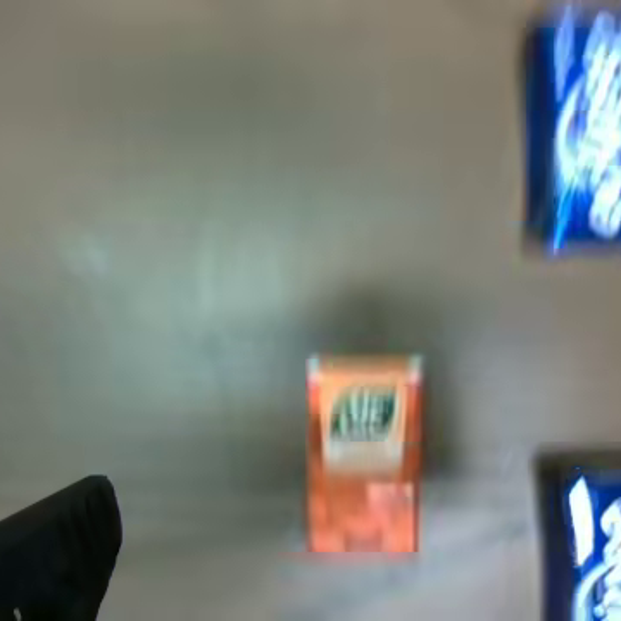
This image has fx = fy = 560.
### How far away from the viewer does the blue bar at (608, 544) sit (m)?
Maybe 0.202 meters.

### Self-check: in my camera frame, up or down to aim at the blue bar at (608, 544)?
Direction: down.

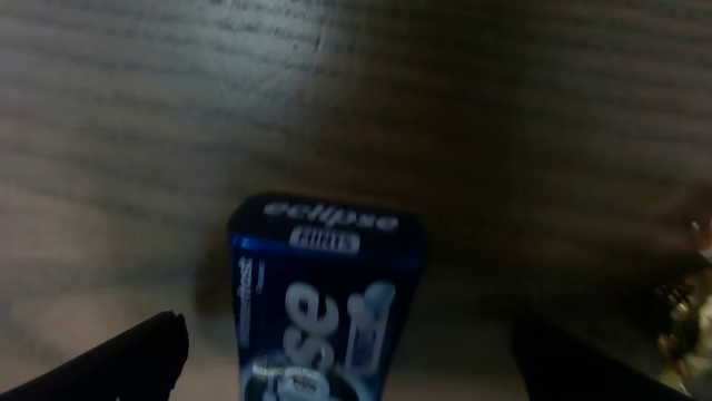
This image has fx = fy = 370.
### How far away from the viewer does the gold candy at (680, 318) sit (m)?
Maybe 0.086 meters.

